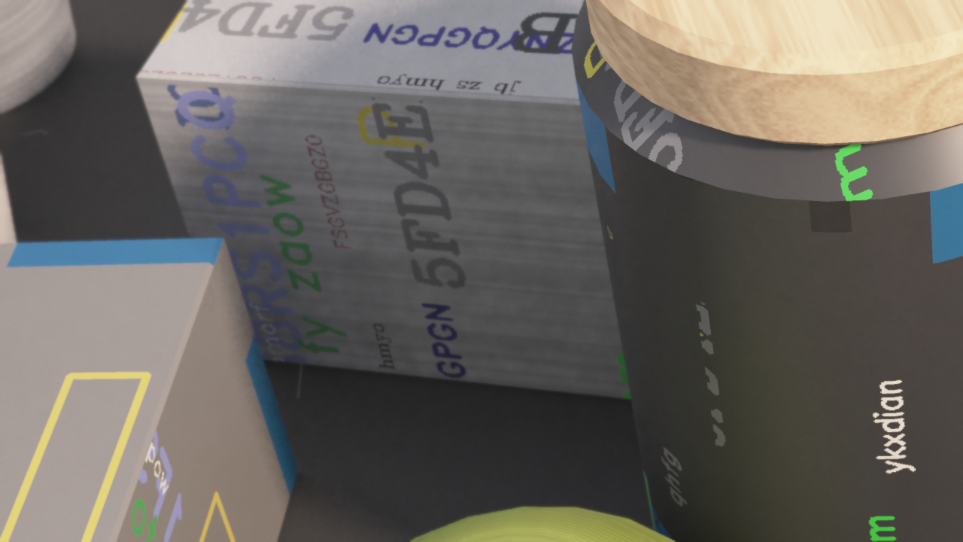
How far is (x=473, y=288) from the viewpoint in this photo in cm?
43.8

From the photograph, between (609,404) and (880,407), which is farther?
(609,404)

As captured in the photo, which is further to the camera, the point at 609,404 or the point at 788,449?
the point at 609,404

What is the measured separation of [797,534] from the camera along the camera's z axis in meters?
0.333

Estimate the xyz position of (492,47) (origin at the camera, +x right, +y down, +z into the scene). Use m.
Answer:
(0.002, -0.042, 0.414)

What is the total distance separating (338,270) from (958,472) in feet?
0.535

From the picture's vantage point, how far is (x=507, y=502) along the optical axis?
0.432 m

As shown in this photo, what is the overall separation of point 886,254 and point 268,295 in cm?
19.4

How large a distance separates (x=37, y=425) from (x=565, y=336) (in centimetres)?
11.2

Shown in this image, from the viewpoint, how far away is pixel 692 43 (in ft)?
0.933

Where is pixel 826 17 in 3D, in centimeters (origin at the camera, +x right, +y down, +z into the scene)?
(4.4, -3.2, 28.2)

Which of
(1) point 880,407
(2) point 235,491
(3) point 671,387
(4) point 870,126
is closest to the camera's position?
(4) point 870,126

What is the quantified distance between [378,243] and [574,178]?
48mm

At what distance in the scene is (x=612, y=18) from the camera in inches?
11.60

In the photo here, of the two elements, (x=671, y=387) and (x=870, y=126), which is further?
(x=671, y=387)

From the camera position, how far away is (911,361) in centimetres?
30.4

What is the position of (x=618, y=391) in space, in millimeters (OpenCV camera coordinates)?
(28, 24, 446)

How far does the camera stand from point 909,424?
0.312 meters

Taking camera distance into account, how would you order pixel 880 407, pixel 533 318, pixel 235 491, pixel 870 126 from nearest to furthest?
pixel 870 126 < pixel 880 407 < pixel 235 491 < pixel 533 318

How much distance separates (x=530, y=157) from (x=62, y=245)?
8.8cm

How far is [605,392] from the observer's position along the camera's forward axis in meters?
0.447

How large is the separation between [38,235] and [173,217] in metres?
0.033

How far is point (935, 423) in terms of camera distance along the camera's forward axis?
0.312 m
